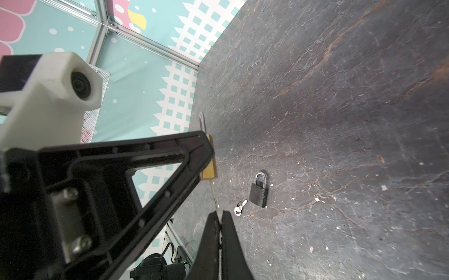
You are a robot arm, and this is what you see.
1. How wide does the dark padlock near (259, 191) measure (cm)? Just the number.
3.0
2. What's the length of the vector from the dark padlock near (259, 191) to the brass padlock near (209, 169) (cm)? Just the number.
19.9
3. Which is closer to where the photo was taken from, the brass padlock near (209, 169) or the dark padlock near (259, 191)?
brass padlock
